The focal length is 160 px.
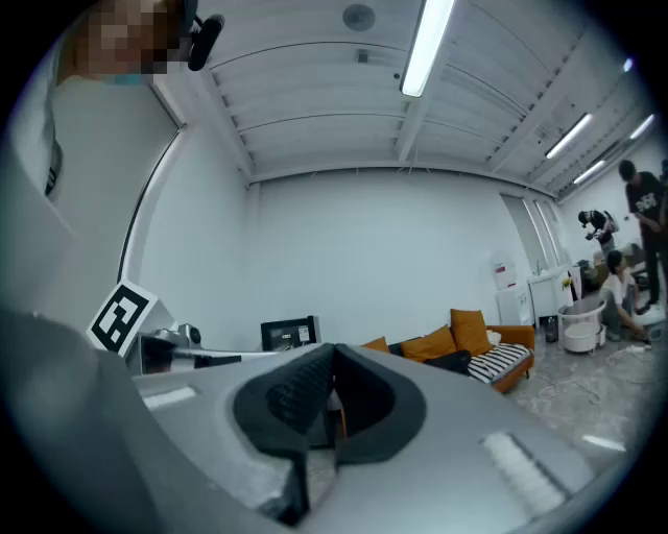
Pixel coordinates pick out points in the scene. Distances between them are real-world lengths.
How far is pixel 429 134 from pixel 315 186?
1658 millimetres

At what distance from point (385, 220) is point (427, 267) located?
27.87 inches

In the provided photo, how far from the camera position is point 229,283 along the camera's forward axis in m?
1.260

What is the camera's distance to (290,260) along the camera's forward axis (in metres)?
1.606

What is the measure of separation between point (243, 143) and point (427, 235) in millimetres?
2398

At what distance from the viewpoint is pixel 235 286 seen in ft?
4.434

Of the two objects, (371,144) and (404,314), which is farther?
(371,144)

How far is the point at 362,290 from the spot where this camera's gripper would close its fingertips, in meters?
1.455

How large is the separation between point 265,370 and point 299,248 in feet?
5.349

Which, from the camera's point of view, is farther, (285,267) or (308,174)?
(308,174)

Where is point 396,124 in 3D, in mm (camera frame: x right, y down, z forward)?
(716, -1664, 1400)

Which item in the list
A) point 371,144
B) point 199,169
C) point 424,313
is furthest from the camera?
point 371,144

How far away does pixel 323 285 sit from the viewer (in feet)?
5.043

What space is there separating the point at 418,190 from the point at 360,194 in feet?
2.707

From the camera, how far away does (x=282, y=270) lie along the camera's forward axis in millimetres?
1576

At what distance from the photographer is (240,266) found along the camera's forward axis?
1.501 m

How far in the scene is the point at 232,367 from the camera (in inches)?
2.46

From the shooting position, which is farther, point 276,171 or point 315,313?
point 276,171

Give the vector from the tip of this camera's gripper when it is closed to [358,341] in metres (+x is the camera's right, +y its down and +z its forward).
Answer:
(0.231, 0.648, 1.285)

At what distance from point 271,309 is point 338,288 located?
27.31 inches

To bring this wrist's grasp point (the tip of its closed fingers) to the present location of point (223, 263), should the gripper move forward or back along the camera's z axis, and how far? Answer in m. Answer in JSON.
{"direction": "forward", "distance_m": 1.107}

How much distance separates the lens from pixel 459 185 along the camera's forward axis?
194.7 centimetres

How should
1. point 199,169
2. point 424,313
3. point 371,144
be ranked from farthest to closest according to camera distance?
point 371,144, point 424,313, point 199,169

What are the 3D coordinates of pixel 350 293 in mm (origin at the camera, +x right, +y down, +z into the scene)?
(151, 260, 1515)

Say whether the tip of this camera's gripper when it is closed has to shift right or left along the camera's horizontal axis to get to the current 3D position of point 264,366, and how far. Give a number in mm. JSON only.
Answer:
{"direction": "left", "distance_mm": 29}

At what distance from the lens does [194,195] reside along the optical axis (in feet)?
2.802

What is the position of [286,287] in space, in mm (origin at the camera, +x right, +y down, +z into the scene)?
(-481, 204, 1529)
